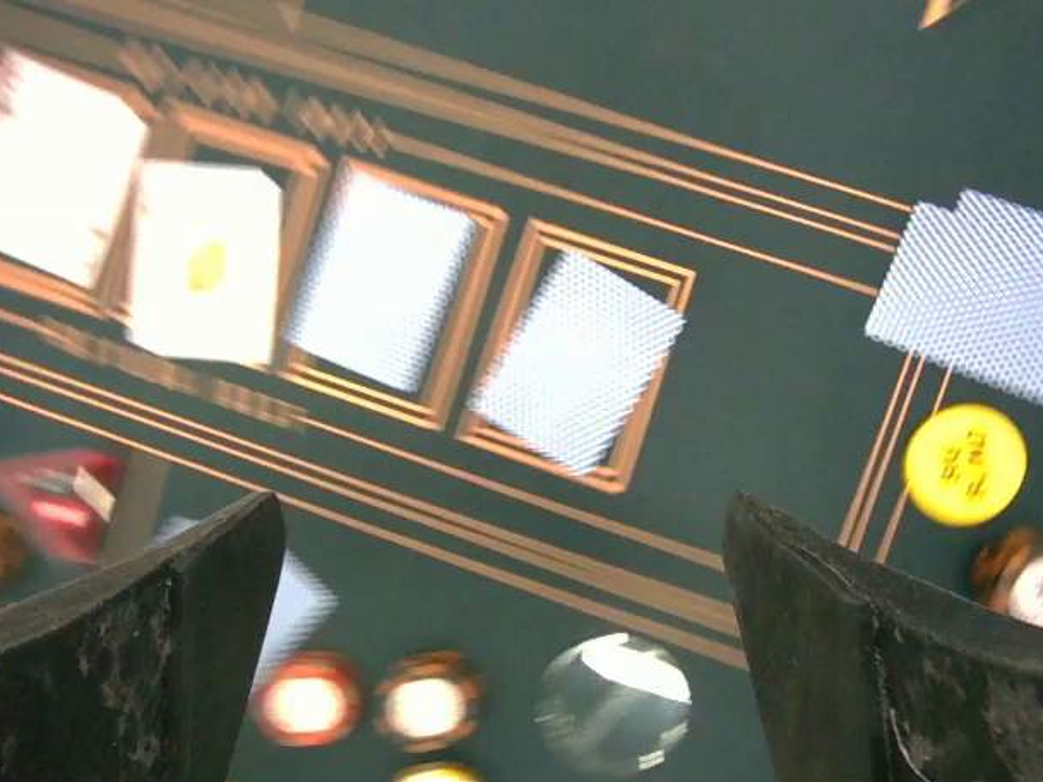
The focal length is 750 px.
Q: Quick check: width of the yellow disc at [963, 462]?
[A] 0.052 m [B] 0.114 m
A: A
